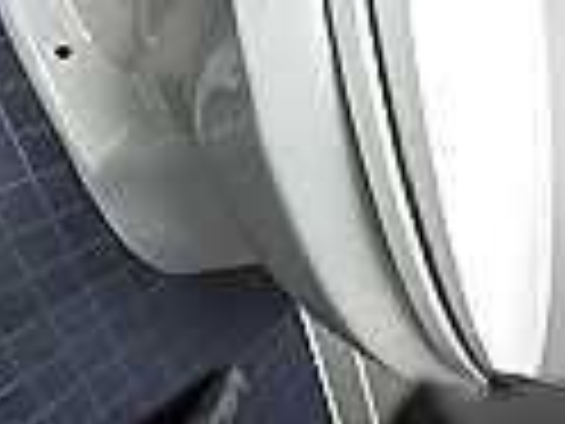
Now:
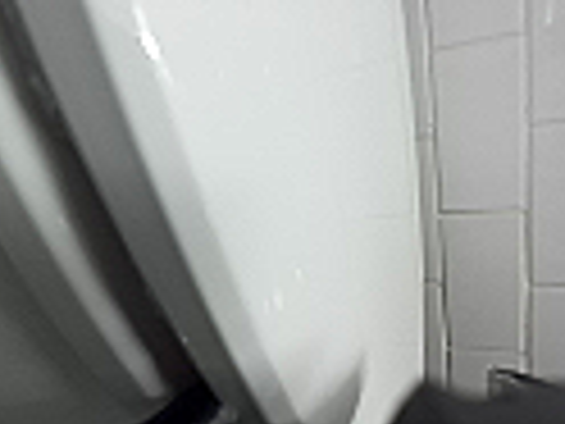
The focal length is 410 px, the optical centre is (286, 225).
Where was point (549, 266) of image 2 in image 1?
out of view
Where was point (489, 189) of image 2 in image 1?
out of view
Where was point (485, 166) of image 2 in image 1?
out of view
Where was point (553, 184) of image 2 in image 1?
out of view
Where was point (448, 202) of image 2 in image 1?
out of view
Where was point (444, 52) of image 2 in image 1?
out of view
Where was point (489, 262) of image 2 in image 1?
out of view
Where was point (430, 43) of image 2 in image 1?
out of view
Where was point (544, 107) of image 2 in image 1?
out of view
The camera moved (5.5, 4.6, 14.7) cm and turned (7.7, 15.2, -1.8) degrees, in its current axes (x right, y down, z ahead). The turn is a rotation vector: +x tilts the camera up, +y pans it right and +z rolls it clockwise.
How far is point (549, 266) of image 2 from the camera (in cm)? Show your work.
In image 1: out of view, so can't triangulate
Estimated depth ≈ 40.9 cm
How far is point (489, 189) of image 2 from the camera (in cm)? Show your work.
In image 1: out of view, so can't triangulate
Estimated depth ≈ 41.1 cm
